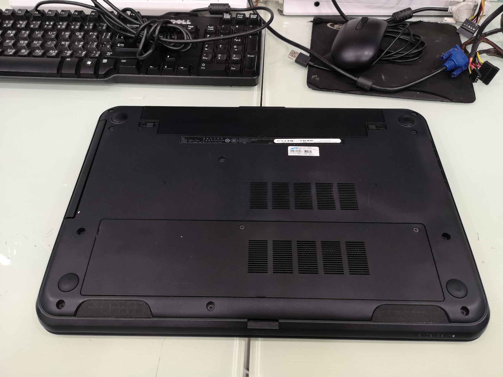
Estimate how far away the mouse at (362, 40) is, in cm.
53.0
